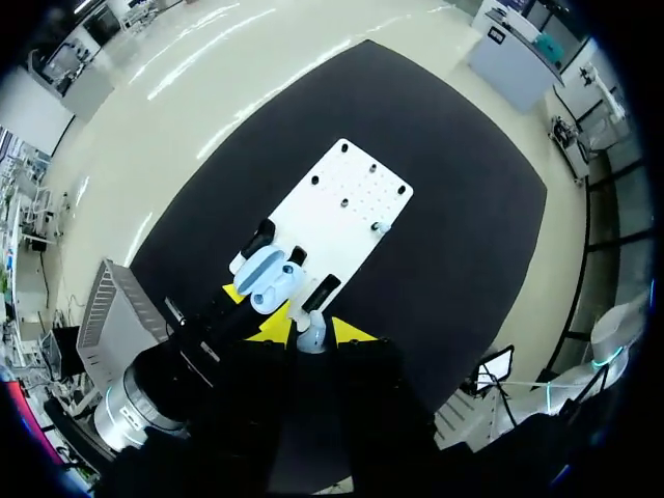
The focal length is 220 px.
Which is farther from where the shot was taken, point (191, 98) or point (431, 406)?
point (191, 98)

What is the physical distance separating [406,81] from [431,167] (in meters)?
0.255

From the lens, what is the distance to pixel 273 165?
1.180ft

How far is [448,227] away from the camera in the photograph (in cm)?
33.5

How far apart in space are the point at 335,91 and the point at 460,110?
0.309 metres

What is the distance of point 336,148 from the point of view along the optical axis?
14.12 inches

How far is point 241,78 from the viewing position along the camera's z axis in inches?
16.06

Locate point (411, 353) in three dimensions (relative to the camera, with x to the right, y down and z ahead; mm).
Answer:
(150, 181, 303)

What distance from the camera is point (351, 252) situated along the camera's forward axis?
32.9cm

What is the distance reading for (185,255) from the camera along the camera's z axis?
1.109 feet

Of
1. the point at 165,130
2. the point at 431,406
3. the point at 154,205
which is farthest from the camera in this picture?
the point at 165,130

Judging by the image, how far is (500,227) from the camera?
13.08 inches

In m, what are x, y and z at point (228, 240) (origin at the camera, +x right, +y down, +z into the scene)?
(-0.149, -0.003, 0.340)

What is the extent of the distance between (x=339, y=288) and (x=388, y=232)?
11.6cm

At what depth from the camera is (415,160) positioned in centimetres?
35.7

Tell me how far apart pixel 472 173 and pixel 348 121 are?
273 mm

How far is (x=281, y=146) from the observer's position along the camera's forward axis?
0.366 meters

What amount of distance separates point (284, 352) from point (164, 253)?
381 mm

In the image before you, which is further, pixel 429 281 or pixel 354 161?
pixel 354 161

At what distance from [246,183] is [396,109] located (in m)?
0.338

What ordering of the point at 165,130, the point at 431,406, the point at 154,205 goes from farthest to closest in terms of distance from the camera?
the point at 165,130, the point at 154,205, the point at 431,406

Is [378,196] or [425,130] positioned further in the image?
[425,130]

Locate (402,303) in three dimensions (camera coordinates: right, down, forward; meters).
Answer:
(0.129, 0.096, 0.317)
